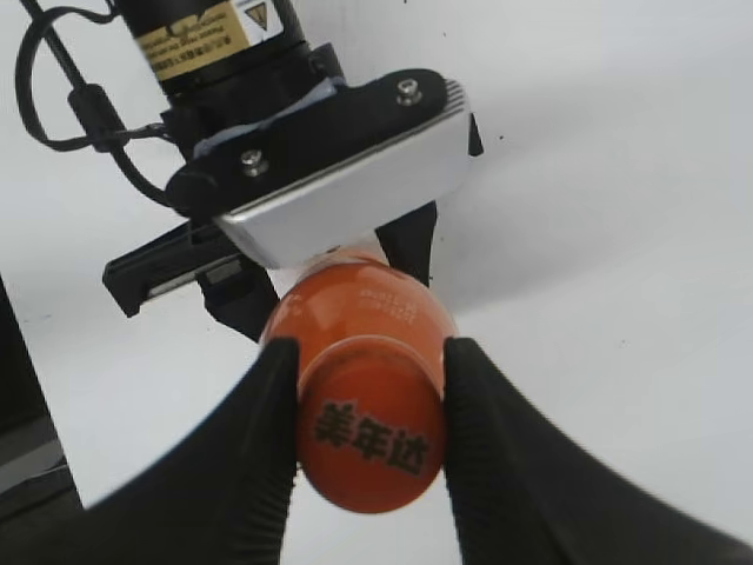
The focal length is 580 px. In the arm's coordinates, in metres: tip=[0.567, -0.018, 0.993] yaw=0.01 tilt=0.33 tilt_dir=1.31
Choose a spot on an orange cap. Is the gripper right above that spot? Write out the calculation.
Orange cap: at (373, 439)
Where the gripper would land: (374, 382)
Offset right in the image: about -0.001 m
Offset up in the image: about -0.011 m
Image right, in the arm's axes = (cos(yaw), sin(yaw)) = (cos(0.01), sin(0.01)) = (1.000, 0.010)
Image up, in the arm's axes = (-sin(yaw), cos(yaw)) = (-0.010, 1.000)
Move = offset right * image right + offset up * image up = -0.001 * (1.000, 0.010) + (-0.011) * (-0.010, 1.000) = (-0.001, -0.011) m
Goal = tip + move = (0.567, -0.018) + (-0.001, -0.011) = (0.566, -0.029) m
Length of the move = sqrt((-0.001)^2 + (-0.011)^2) = 0.011 m
Lined up (within 0.02 m)? 0.011 < 0.02, so yes
